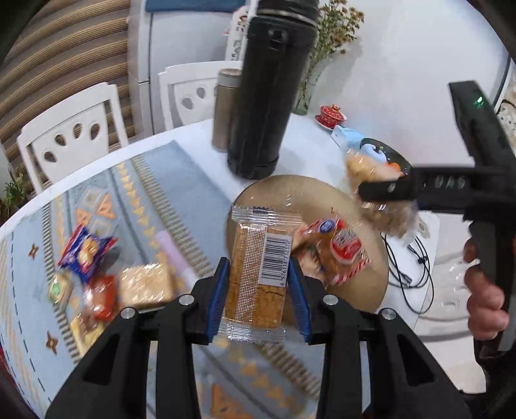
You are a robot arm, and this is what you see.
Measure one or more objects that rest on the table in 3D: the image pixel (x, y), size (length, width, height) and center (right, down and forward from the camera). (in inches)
red wrapped snack: [341, 254], [3.9, 3.0, 3.1], [4.3, 3.0, 11.6] in

